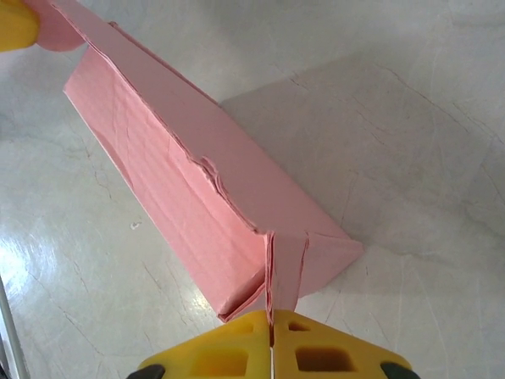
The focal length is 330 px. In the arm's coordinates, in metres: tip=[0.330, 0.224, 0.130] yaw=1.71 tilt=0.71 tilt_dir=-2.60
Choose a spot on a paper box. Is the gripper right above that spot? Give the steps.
Paper box: at (159, 186)
Where the gripper would land: (334, 295)
Offset right in the picture ~ -0.051 m
Offset up in the picture ~ 0.050 m
Picture right, in the arm's axes = (cos(yaw), sin(yaw)) = (cos(1.71), sin(1.71)) = (-0.139, 0.990)
Picture up, in the arm's axes = (-sin(yaw), cos(yaw)) = (-0.990, -0.139)
Move = offset right * picture right + offset up * picture up = -0.051 * (-0.139, 0.990) + 0.050 * (-0.990, -0.139) = (-0.042, -0.057) m
Target = tip + move = (0.330, 0.224) + (-0.042, -0.057) = (0.288, 0.167) m
Length of the move = sqrt((-0.042)**2 + (-0.057)**2) = 0.071 m
Lined up (within 0.02 m)? 0.071 >= 0.02, so no
